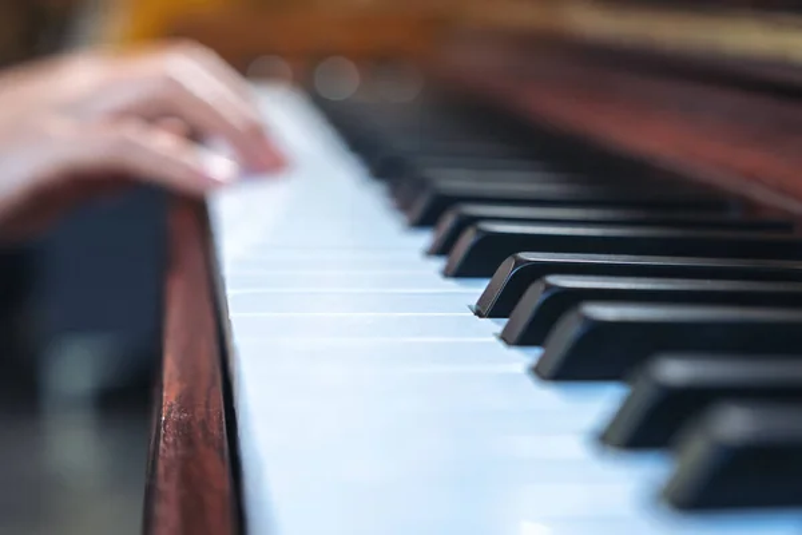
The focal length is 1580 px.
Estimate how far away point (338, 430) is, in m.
0.285
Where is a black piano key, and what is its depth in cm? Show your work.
Position in the image: (590, 216)
Opposite edges: (437, 224), (790, 221)
Span in the image = √((790 - 437)² + (224 - 221)²) = 353 px
Real span ≈ 8.8 cm
Distance = focal length · real span / span in the image = 1580 · 8.8 / 353 = 39.4 cm
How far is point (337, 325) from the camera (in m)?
0.330
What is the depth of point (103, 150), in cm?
48.8
